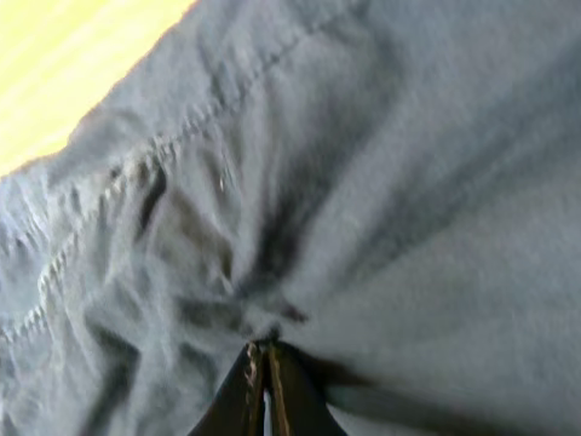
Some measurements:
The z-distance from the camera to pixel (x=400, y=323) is 8.6cm.
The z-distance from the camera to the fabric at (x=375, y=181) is 8.7cm.
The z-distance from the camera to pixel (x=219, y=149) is 11.5cm.
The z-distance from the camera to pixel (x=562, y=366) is 7.1cm.
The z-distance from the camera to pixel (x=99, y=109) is 14.9cm.
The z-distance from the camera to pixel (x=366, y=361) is 9.0cm.
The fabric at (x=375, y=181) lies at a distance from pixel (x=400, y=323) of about 3.1cm.
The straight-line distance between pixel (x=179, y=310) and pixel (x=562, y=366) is 9.5cm.
